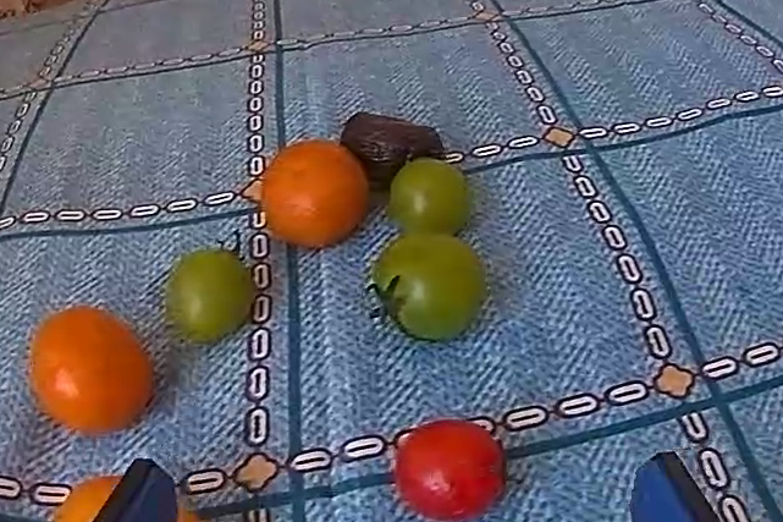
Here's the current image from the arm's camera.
Suppose you list the objects from nearest to farthest relative to the camera. Is the red tomato at pixel <450, 468> listed earlier than the dark wrinkled fruit at pixel <391, 138>?
yes
If this photo were printed and then turned round through a half circle, which side would the green tomato at pixel <208, 295> be on, left or right?
right
If someone named the wrong side of the green tomato at pixel <208, 295> for the dark wrinkled fruit at pixel <391, 138> from the camera's view, which side would the error say: left or right?
left
Suppose you list the objects from nearest to farthest relative to the camera. Is the red tomato at pixel <450, 468> listed later than the dark wrinkled fruit at pixel <391, 138>?
no
